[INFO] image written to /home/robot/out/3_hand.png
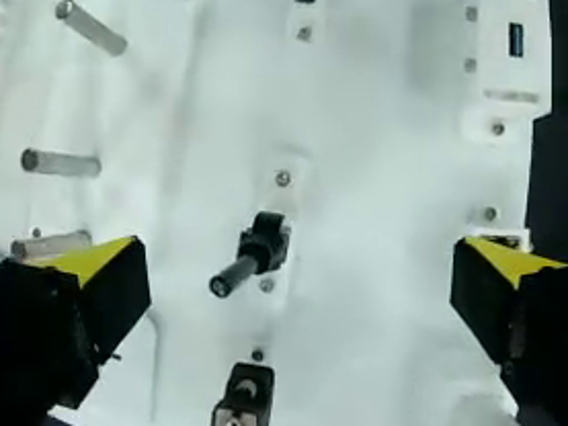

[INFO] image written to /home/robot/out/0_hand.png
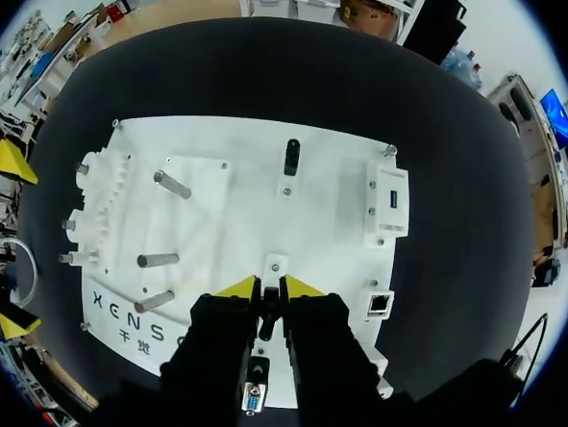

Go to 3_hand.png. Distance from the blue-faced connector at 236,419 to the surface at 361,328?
0.057 m
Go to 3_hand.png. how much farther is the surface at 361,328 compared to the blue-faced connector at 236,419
0.031 m
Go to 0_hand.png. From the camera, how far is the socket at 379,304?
0.119 m
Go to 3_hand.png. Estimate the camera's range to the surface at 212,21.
0.156 m
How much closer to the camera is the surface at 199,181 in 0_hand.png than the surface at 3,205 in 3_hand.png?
0.030 m
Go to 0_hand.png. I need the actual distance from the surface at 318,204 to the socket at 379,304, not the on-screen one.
0.085 m
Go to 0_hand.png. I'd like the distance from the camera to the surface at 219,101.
0.167 m
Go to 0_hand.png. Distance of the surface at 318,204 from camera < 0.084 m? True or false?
false
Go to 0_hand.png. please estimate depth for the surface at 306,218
0.145 m
